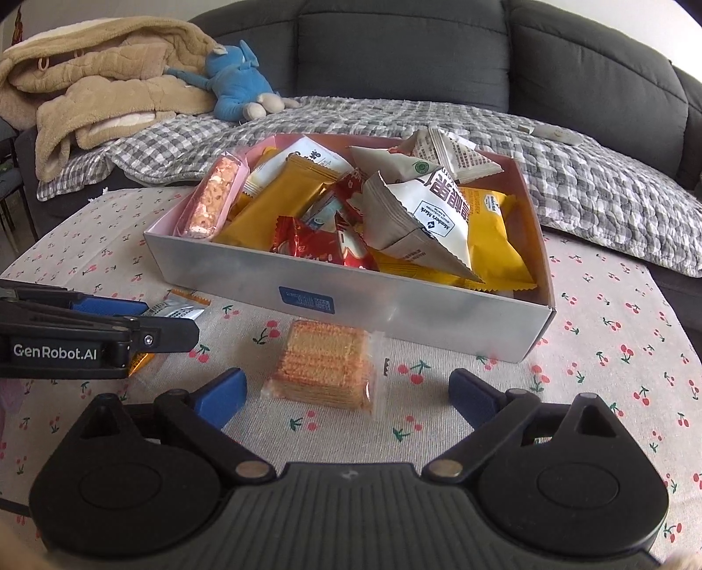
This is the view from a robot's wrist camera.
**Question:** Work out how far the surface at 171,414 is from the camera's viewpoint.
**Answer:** It's 0.073 m away.

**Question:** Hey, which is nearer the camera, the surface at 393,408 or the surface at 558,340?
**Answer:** The closer one is the surface at 393,408.

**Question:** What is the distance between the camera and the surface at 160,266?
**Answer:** Around 0.210 m.

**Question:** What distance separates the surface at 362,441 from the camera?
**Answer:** 0.131 m, roughly.

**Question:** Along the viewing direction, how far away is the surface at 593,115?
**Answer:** 0.533 m.

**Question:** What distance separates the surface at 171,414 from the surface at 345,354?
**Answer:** I get 0.084 m.

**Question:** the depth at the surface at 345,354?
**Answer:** Around 0.144 m.

